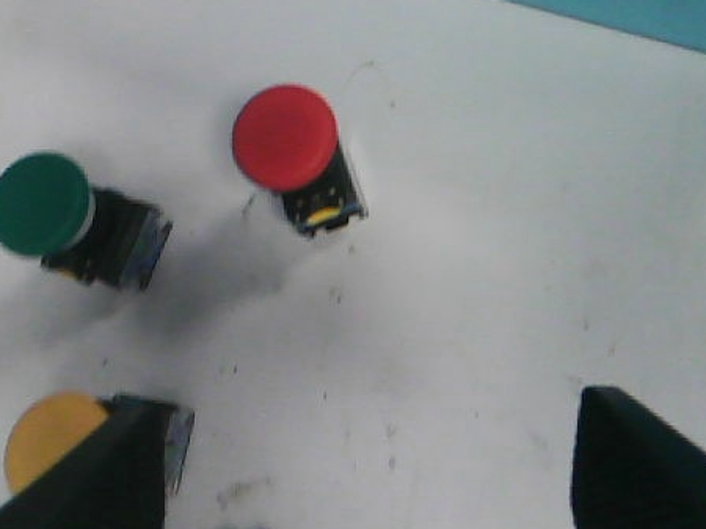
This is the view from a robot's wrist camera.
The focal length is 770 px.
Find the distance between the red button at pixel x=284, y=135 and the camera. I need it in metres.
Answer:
About 0.27 metres from the camera.
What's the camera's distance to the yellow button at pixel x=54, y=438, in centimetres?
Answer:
I'd say 27 centimetres.
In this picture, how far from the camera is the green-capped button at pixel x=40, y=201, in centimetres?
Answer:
Roughly 29 centimetres from the viewpoint.
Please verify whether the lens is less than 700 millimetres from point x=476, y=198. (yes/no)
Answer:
Yes.
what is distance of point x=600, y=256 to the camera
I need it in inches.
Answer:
The camera is 12 inches from point x=600, y=256.
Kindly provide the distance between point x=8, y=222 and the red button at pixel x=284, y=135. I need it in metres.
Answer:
Looks like 0.11 metres.
